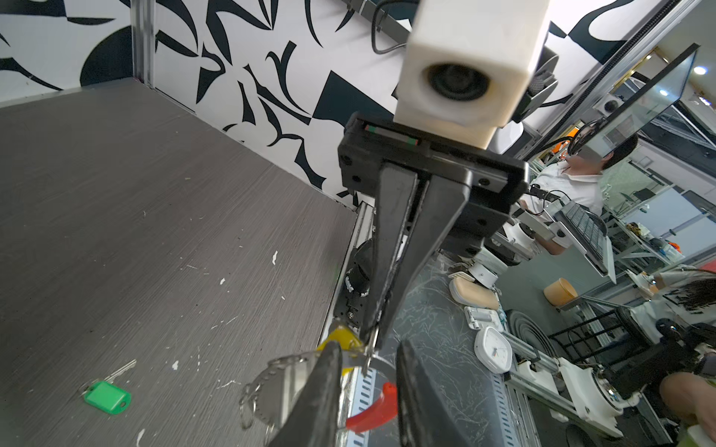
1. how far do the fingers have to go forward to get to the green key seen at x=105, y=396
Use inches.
4.9
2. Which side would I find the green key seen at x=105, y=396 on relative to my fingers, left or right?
left
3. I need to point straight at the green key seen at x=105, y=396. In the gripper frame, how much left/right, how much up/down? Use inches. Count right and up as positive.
[-12.6, -9.4]
